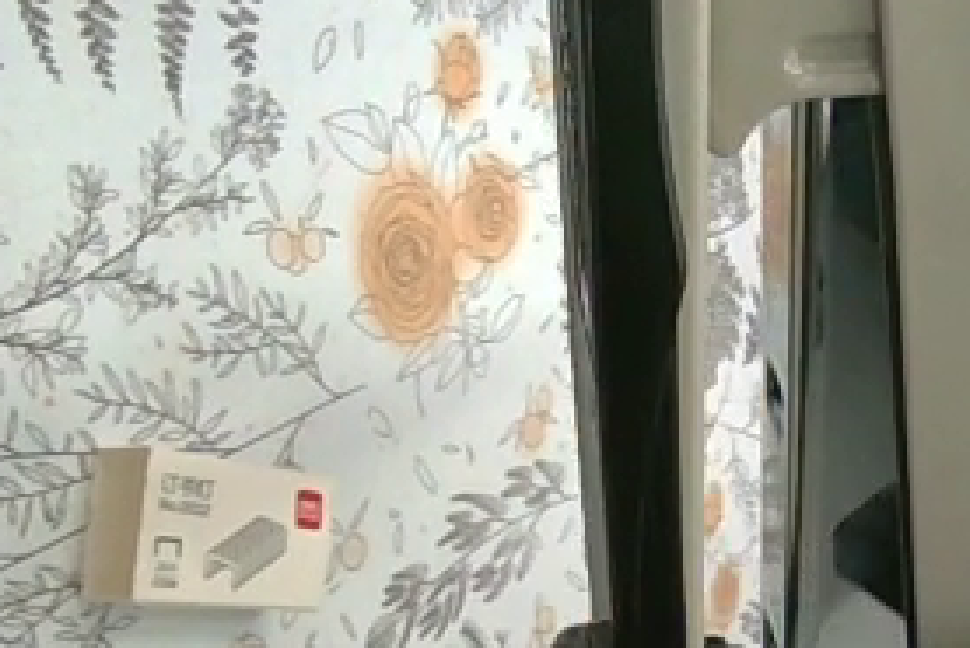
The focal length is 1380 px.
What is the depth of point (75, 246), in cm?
26.1
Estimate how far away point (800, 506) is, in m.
0.15
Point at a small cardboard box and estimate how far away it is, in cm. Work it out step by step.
Position in the image: (208, 527)
Edge pixels: (208, 453), (208, 607)
Size in pixels = 607 - 453 = 154 px
True size ~ 3.1 cm
Distance = focal length * true size / size in pixels = 1380 * 3.1 / 154 = 27.8 cm
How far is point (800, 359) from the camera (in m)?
0.14
